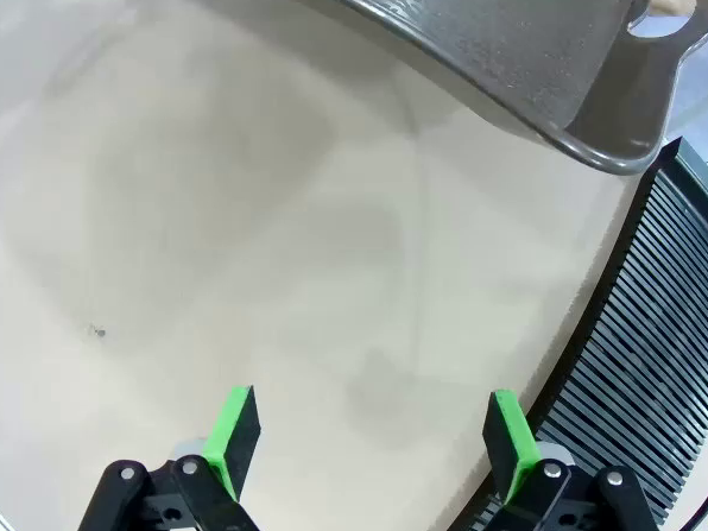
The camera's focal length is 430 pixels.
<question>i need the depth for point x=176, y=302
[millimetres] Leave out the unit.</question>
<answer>253</answer>
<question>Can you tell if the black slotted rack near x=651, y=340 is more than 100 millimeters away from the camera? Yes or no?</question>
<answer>Yes.</answer>
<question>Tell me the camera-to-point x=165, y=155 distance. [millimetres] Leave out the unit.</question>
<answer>269</answer>
